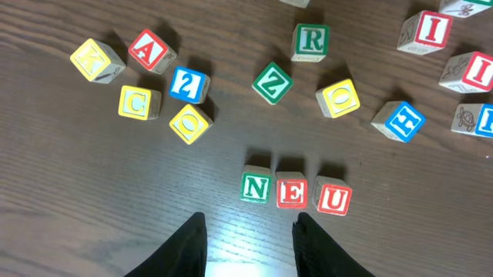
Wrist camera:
To bring the block at 96,61 horizontally closer to the yellow-faced cube at 337,99, is moving it rightward in the image the wrong way? -> no
To place a caption next to the yellow-faced cube at 337,99 outside the gap between the yellow-faced cube at 337,99 and the gripper, should it sit to the left or right of the yellow-faced cube at 337,99? -> right
